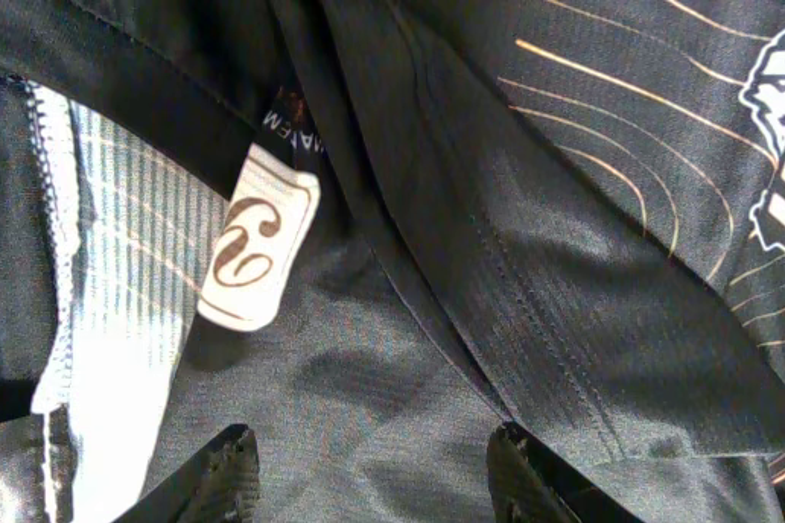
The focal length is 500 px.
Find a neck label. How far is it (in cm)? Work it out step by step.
Location: (257, 242)
Edge pixels: (226, 328), (287, 167)
Size in pixels = √((287 − 226)² + (328 − 167)²) = 172 px
Actual size ≈ 3.8 cm
Depth = focal length × actual size / size in pixels = 500 × 3.8 / 172 = 11.0 cm
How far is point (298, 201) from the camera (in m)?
0.11
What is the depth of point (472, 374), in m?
0.13
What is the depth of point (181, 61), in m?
0.10
